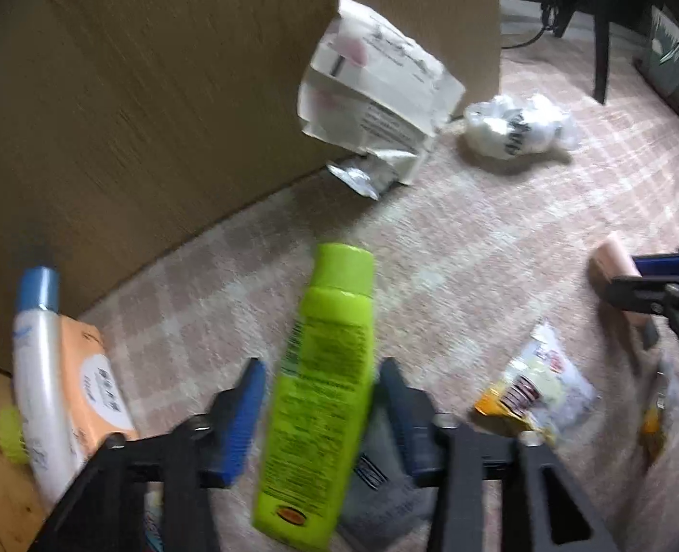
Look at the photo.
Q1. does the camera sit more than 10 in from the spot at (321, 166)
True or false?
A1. false

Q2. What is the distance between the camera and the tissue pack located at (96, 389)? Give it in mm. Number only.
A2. 121

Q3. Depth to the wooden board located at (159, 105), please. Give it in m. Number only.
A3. 0.101

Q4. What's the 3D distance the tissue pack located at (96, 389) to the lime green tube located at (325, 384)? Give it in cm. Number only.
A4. 13.8

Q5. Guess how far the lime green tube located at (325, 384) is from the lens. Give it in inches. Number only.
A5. 4.5

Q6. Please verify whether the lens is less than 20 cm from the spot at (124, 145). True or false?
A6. true

